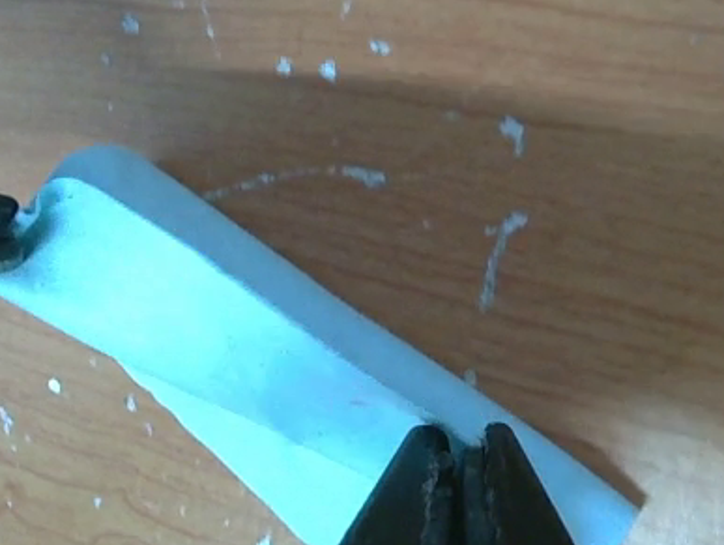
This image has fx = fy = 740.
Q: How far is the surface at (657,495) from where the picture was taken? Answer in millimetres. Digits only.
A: 127
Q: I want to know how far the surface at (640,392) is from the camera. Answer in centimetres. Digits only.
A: 12.7
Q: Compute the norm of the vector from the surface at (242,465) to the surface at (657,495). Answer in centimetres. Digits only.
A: 9.5
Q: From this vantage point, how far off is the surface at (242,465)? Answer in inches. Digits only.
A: 7.0
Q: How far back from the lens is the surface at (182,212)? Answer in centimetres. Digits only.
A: 15.6
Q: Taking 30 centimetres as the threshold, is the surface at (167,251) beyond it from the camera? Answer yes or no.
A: No.
